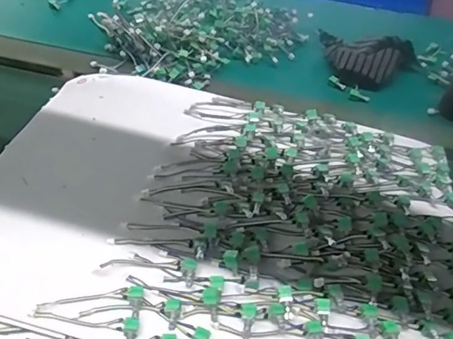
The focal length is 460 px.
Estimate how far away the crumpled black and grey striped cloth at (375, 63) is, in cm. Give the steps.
Edge pixels: (325, 57), (420, 66)
Physical span ≈ 14.5 cm
Span in the image = √((420 − 325)² + (66 − 57)²) = 95 px
Distance = focal length × physical span ÷ span in the image = 460 × 14.5 ÷ 95 = 70.2 cm
